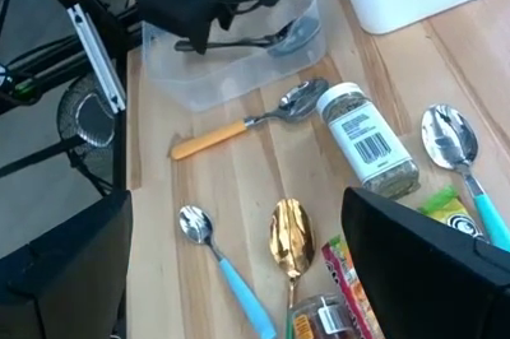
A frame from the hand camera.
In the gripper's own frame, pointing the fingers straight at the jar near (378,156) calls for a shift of 0.126m to the right and 0.073m down.
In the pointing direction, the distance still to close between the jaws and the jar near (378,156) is 0.211m.
